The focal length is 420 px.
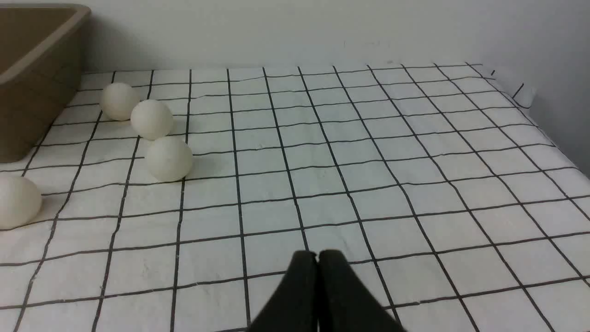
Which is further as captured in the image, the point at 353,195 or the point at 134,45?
the point at 134,45

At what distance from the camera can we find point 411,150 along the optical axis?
0.432 m

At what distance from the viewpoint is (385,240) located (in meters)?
0.330

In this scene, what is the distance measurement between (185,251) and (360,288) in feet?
0.814

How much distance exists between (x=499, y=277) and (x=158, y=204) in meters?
0.275

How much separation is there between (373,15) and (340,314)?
543 mm

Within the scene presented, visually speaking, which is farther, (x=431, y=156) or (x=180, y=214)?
(x=431, y=156)

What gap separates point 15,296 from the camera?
0.282 meters

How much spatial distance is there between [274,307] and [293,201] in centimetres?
27.7

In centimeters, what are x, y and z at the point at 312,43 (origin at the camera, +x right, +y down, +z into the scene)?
(1.1, -17.9, 57.6)

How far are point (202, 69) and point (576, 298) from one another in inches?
19.40

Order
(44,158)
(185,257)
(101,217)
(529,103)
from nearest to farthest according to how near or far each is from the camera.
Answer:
1. (185,257)
2. (101,217)
3. (44,158)
4. (529,103)

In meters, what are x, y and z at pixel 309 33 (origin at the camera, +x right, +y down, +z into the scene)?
(0.007, -0.189, 0.565)

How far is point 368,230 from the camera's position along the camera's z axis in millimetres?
338

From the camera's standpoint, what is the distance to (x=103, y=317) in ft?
0.891

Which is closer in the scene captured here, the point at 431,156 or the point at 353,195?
the point at 353,195

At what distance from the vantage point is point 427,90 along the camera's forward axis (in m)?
0.542

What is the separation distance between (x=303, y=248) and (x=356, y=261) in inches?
1.62

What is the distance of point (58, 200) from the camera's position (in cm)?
35.9

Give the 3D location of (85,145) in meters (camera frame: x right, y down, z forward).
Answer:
(-0.220, -0.029, 0.425)

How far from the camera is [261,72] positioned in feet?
1.883

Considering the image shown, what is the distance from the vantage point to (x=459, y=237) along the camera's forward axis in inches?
13.14

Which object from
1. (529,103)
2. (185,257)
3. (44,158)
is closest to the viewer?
(185,257)
